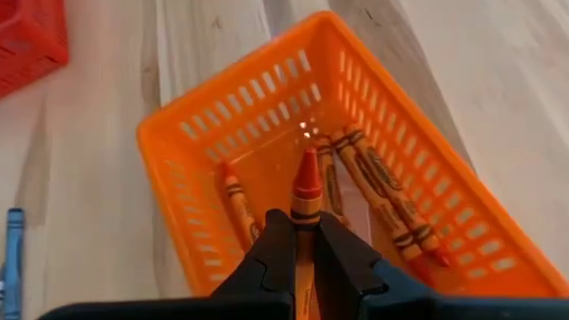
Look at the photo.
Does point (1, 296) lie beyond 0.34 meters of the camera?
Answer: No
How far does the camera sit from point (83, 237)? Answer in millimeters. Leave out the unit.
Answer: 221
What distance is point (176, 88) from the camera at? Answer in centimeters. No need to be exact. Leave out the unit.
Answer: 25
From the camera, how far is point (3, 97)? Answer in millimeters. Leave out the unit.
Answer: 289
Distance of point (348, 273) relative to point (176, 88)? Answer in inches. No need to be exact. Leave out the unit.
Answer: 8
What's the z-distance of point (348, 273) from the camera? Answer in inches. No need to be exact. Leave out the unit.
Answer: 3
